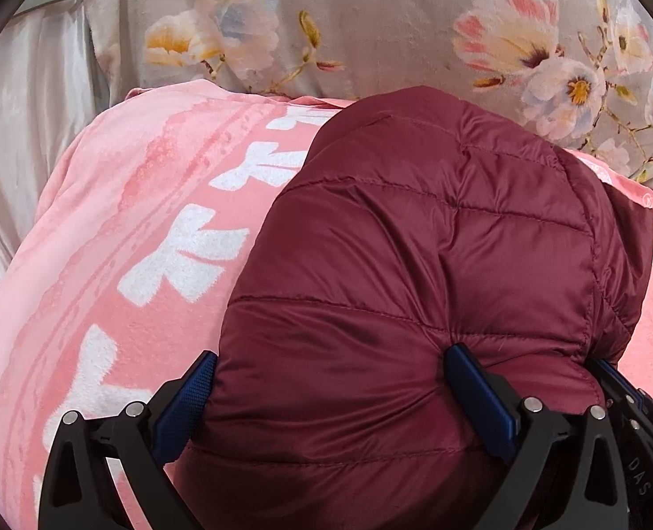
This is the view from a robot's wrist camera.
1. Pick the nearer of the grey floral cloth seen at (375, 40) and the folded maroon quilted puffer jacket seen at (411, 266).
folded maroon quilted puffer jacket
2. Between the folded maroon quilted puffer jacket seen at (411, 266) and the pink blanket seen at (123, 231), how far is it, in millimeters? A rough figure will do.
292
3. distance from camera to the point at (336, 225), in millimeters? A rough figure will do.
104
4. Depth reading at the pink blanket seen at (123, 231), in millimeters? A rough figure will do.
236
